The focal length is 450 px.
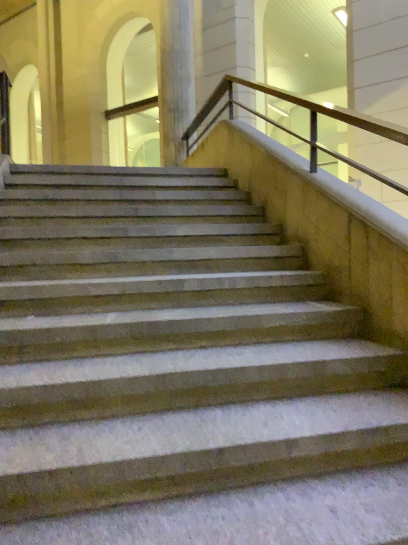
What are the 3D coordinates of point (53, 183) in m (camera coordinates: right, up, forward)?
(-1.20, 0.67, 3.61)

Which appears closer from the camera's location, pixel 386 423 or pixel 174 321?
pixel 386 423

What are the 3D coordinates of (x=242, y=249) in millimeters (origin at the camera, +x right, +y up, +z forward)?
(244, 108, 2807)

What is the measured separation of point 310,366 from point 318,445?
14.5 inches

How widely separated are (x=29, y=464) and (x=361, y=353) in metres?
1.34

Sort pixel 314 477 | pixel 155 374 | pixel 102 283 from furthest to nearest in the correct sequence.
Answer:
1. pixel 102 283
2. pixel 155 374
3. pixel 314 477

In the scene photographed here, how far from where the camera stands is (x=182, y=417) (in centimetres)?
160

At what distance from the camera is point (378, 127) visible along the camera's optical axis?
2264mm

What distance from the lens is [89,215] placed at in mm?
3064

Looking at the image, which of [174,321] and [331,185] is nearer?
[174,321]

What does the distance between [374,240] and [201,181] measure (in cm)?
216

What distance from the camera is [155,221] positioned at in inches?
122

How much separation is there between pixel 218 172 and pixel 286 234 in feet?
4.86

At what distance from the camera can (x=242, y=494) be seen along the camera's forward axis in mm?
1365

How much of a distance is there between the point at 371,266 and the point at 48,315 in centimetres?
152

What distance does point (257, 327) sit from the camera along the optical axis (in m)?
2.14

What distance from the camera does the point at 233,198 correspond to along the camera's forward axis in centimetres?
372

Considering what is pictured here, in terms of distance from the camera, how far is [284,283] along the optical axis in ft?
8.43

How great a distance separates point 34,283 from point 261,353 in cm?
118

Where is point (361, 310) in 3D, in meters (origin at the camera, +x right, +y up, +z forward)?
(0.78, -0.22, 2.23)

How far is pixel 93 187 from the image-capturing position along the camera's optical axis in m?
3.61

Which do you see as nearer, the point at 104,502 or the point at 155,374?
the point at 104,502

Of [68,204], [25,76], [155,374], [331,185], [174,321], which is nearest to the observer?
[155,374]
